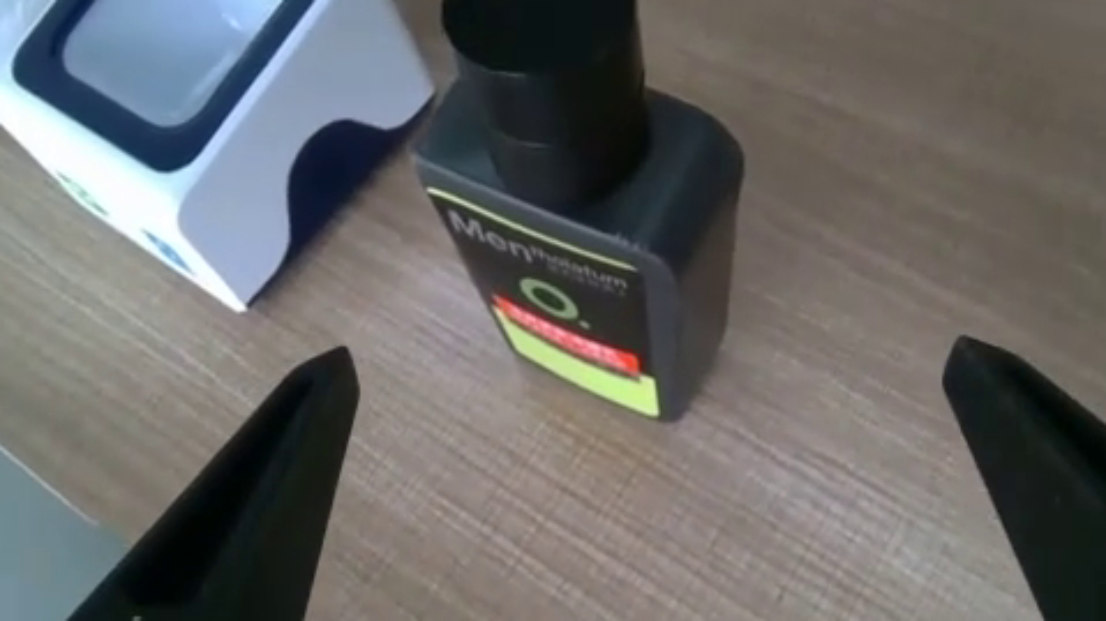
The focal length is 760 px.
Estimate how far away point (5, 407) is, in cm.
26.2
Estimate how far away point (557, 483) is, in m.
0.227
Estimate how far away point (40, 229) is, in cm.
28.6
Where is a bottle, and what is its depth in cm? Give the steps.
Position in the image: (580, 225)
Edge pixels: (421, 178), (733, 217)
Span in the image = √((733 − 421)² + (217 − 178)²) = 314 px
Actual span ≈ 6.2 cm
Distance = focal length × actual span ÷ span in the image = 760 × 6.2 ÷ 314 = 15.0 cm
